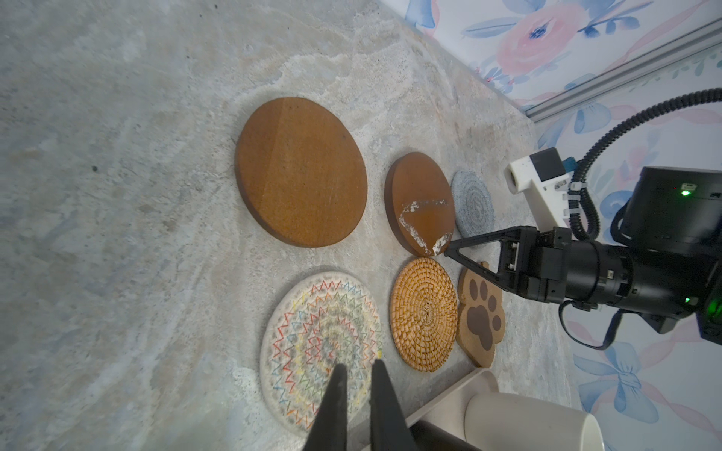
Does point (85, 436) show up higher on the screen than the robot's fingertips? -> no
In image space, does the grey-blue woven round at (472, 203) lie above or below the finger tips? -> above
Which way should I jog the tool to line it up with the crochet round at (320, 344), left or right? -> left
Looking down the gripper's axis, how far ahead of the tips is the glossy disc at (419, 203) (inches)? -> 8 in
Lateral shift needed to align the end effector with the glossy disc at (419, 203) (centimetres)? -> 7 cm to the right
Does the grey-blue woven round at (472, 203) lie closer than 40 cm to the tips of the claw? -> yes
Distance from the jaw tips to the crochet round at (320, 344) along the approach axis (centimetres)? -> 7 cm
